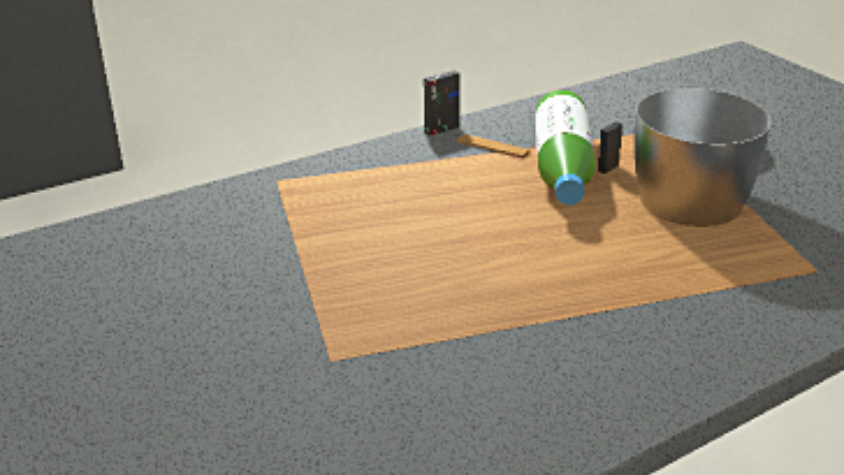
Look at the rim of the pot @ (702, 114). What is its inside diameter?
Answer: Approx. 136 millimetres.
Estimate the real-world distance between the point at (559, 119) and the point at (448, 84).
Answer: Approx. 159 millimetres.
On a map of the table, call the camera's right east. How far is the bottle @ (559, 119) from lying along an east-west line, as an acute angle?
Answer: Approx. 86°.
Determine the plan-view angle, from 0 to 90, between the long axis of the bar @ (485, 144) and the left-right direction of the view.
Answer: Approx. 30°.
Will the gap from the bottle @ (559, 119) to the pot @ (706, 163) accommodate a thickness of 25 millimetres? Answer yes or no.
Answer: Yes.
